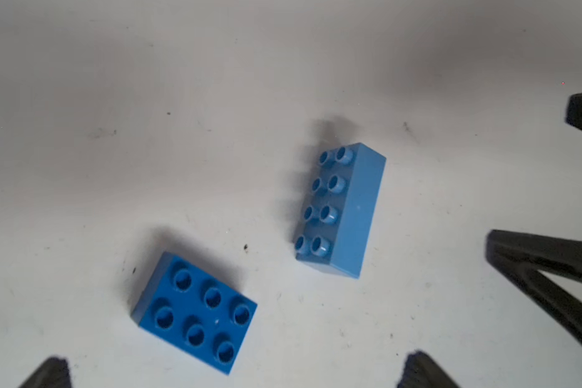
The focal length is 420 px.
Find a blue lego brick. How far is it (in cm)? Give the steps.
Location: (190, 310)
Edges: (146, 285), (244, 337)
Span in the image = √((244 - 146)² + (337 - 285)²) = 111 px
Real span ≈ 5.0 cm
Distance from the camera = focal length · real span / span in the image = 420 · 5.0 / 111 = 18.9 cm
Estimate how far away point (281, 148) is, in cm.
24.0
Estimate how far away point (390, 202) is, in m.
0.264
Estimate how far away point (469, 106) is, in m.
0.309
